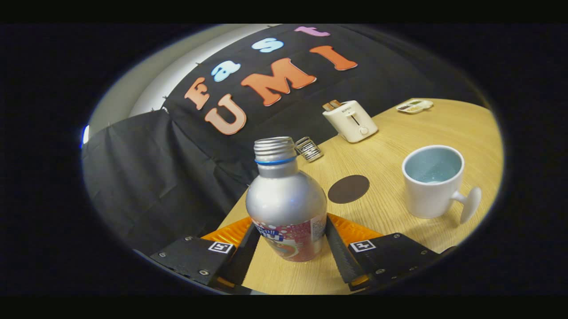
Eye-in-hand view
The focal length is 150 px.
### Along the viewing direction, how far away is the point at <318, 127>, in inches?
31.0in

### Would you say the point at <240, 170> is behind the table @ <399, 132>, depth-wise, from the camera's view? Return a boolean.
true

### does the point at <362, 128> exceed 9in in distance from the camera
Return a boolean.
true

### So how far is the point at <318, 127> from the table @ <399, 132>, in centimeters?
50.9cm

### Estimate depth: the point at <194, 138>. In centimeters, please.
103.8cm

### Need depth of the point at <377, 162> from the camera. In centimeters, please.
28.9cm

